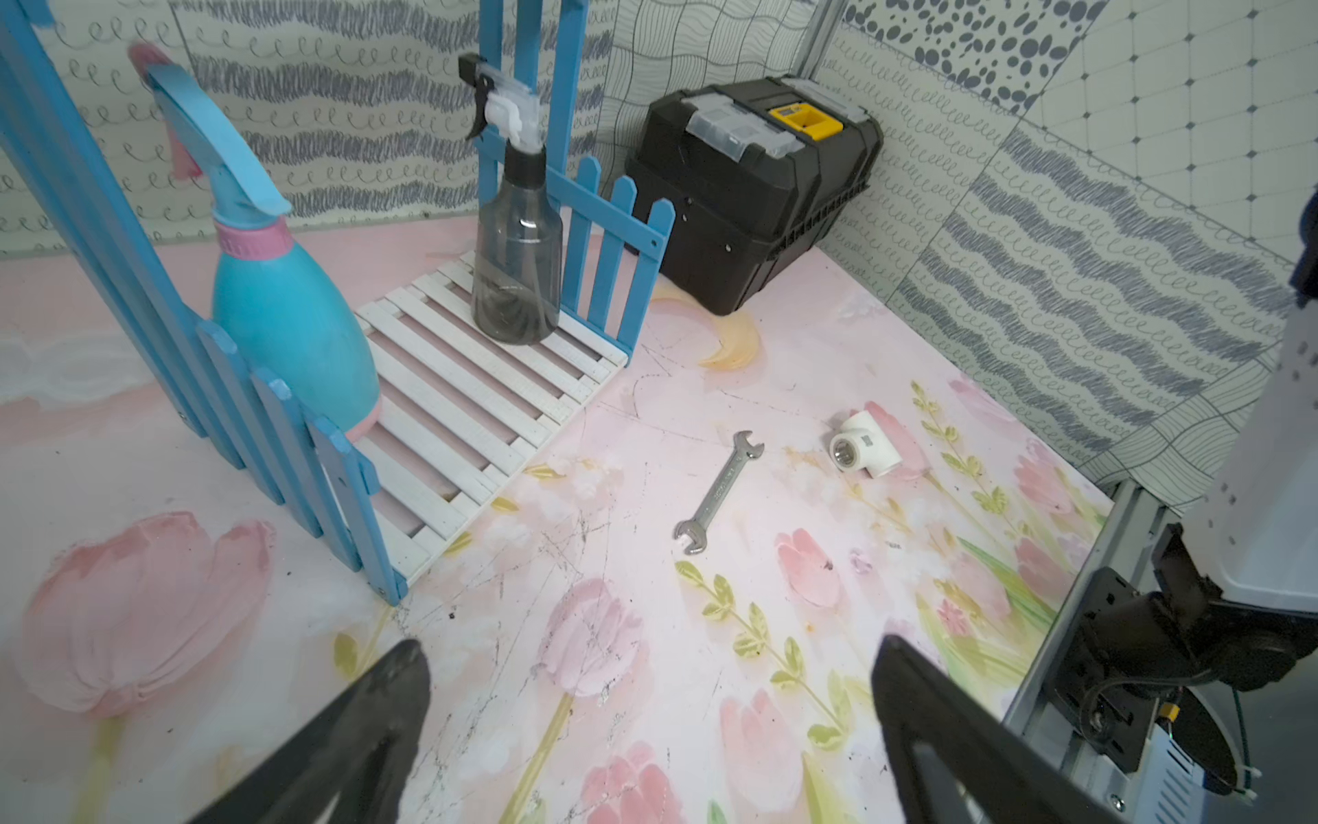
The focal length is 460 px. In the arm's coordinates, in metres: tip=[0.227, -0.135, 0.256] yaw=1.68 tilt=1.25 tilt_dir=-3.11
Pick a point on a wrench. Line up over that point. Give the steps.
Wrench: pixel (748, 450)
Where the gripper would land: (556, 802)
Offset right in the picture ~ 0.155 m
Offset up in the picture ~ 0.260 m
Picture right, in the arm's axes = (cos(yaw), sin(yaw)) = (cos(1.68), sin(1.68)) = (-0.109, 0.994)
Picture up, in the arm's axes = (-sin(yaw), cos(yaw)) = (-0.994, -0.109)
Move = offset right * picture right + offset up * picture up = 0.155 * (-0.109, 0.994) + 0.260 * (-0.994, -0.109) = (-0.275, 0.126) m
New position = tip + move = (0.227, -0.135) + (-0.275, 0.126) = (-0.048, -0.009) m
Distance to move = sqrt((-0.275)**2 + 0.126**2) = 0.302 m
Already lined up (within 0.02 m)? 0.302 >= 0.02, so no
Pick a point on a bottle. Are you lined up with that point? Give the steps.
Bottle: pixel (519, 224)
Where the gripper would land: (556, 802)
Offset right in the picture ~ -0.085 m
Offset up in the picture ~ 0.320 m
Picture right, in the arm's axes = (cos(yaw), sin(yaw)) = (cos(1.68), sin(1.68)) = (-0.109, 0.994)
Picture up, in the arm's axes = (-sin(yaw), cos(yaw)) = (-0.994, -0.109)
Move = offset right * picture right + offset up * picture up = -0.085 * (-0.109, 0.994) + 0.320 * (-0.994, -0.109) = (-0.309, -0.119) m
New position = tip + move = (0.227, -0.135) + (-0.309, -0.119) = (-0.082, -0.254) m
Distance to move = sqrt((-0.309)**2 + (-0.119)**2) = 0.331 m
Lined up (within 0.02 m)? 0.331 >= 0.02, so no
